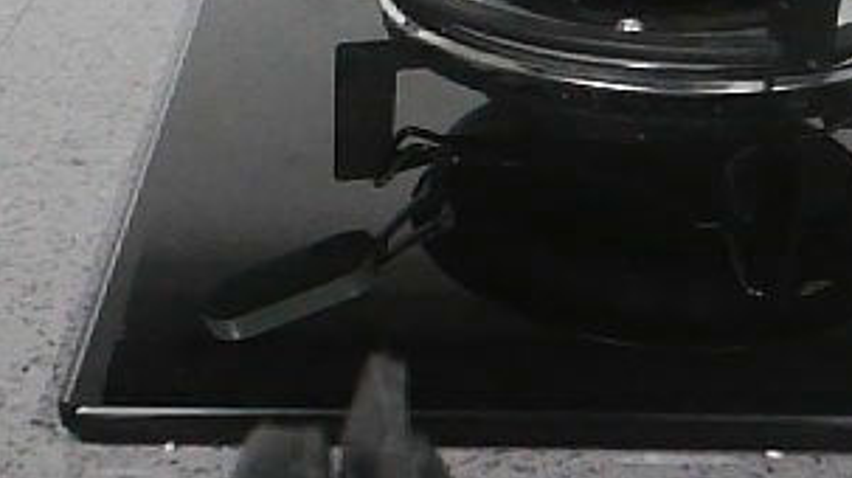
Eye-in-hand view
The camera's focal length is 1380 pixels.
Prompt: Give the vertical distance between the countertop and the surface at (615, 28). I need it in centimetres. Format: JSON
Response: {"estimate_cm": 1.9}

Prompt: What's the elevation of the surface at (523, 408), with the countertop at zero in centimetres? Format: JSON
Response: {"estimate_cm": 0.0}

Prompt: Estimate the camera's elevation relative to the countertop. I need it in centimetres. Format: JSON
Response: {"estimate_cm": 14.8}

